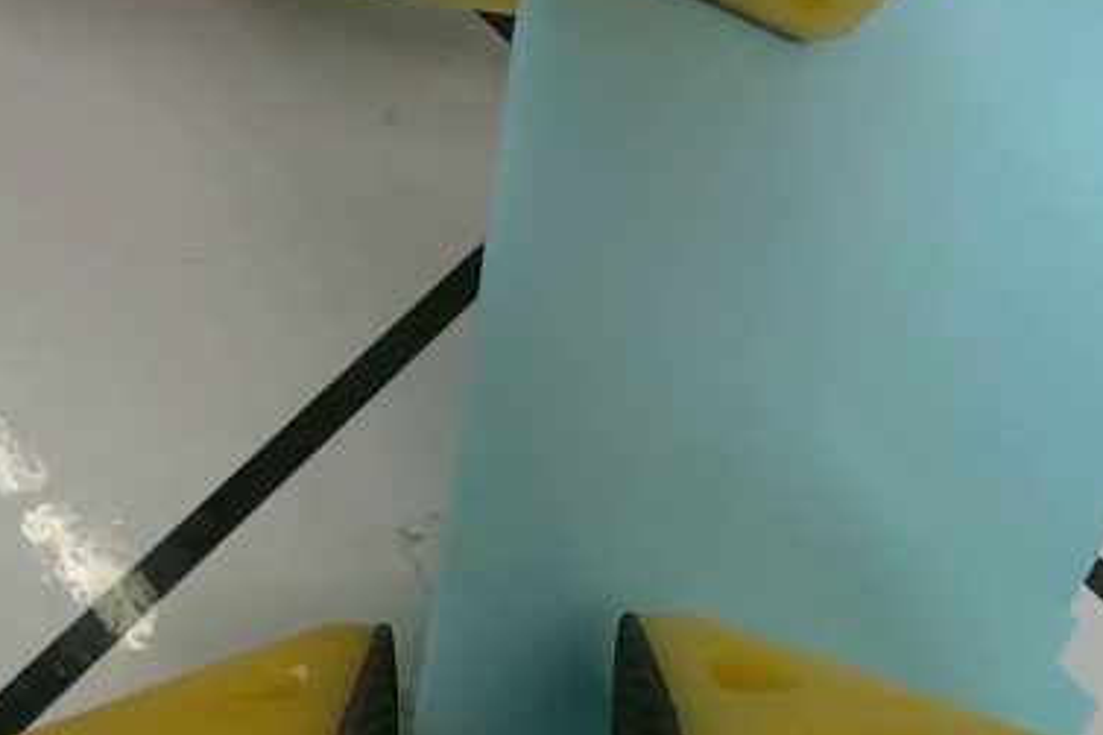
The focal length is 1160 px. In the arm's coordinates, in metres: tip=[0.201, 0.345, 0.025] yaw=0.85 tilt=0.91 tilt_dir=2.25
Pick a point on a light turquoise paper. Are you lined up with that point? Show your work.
Light turquoise paper: at (852, 317)
Spot straight below the gripper: (495, 688)
Gap right in the picture ≈ 0.037 m
Gap up in the picture ≈ 0.035 m
Picture right, in the arm's axes = (cos(yaw), sin(yaw)) = (cos(0.85), sin(0.85)) = (0.660, 0.751)
Picture up, in the arm's axes = (-sin(yaw), cos(yaw)) = (-0.751, 0.660)
Move = gap right × picture right + gap up × picture up = 0.037 × (0.660, 0.751) + 0.035 × (-0.751, 0.660) = (-0.002, 0.051) m
Target = tip + move = (0.201, 0.345) + (-0.002, 0.051) = (0.199, 0.396) m
Distance to move = √((-0.002)² + 0.051²) = 0.051 m
Lined up (within 0.02 m)? 0.051 ≥ 0.02, so no
